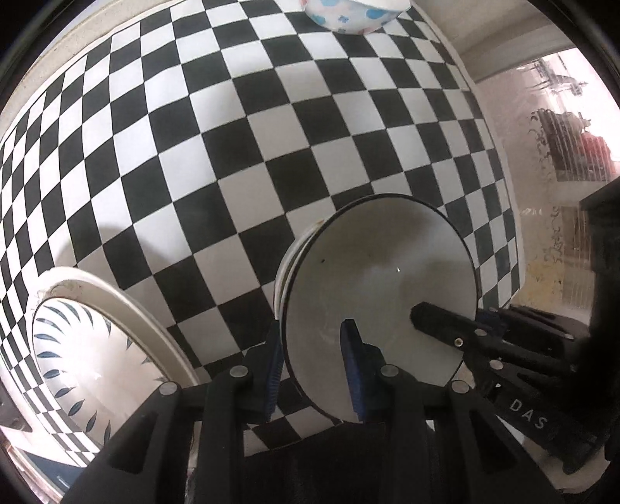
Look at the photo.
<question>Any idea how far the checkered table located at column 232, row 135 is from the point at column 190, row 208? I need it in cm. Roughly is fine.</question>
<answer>7 centimetres</answer>
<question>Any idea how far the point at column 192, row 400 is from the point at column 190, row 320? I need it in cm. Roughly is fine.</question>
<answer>13 centimetres</answer>
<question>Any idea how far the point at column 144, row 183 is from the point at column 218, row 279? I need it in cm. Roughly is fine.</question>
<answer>10 centimetres</answer>
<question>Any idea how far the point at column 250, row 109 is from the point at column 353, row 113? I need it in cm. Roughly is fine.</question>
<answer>9 centimetres</answer>
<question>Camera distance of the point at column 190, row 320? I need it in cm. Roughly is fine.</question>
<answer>17 centimetres</answer>
